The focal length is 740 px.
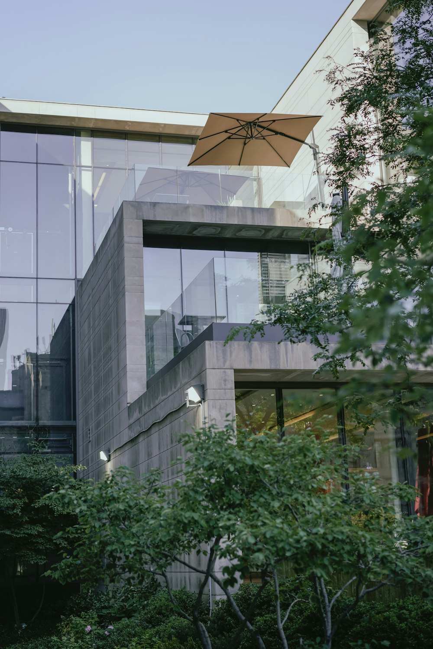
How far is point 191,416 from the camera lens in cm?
1289

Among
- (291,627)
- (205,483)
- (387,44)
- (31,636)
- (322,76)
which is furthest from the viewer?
(322,76)

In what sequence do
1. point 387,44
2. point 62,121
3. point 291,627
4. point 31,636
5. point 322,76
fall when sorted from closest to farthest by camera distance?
1. point 291,627
2. point 387,44
3. point 31,636
4. point 322,76
5. point 62,121

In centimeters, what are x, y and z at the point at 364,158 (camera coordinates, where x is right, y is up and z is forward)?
(181, 204, 904)

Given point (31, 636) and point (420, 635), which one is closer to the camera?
point (420, 635)

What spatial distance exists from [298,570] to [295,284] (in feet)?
39.7

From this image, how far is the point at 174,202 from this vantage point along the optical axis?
62.9ft

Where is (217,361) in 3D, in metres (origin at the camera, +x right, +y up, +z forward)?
(0.01, -0.62, 12.44)

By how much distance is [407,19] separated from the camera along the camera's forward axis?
1081 centimetres

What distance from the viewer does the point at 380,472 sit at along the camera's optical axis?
48.0ft

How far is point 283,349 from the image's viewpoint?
1308cm

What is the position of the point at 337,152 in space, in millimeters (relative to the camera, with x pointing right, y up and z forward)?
(1758, 2497, 10719)

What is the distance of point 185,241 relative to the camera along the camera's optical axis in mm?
20281

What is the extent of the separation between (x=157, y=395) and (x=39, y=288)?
1298cm

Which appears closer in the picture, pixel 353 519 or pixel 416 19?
pixel 353 519

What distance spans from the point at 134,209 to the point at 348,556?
13.4 metres

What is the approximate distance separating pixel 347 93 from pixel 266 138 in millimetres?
8596

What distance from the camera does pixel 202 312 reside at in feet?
56.2

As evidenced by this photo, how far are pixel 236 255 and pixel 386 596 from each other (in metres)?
12.0

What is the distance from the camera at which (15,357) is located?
1028 inches

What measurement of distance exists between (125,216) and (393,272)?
15.4 meters

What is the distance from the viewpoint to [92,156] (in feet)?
94.1
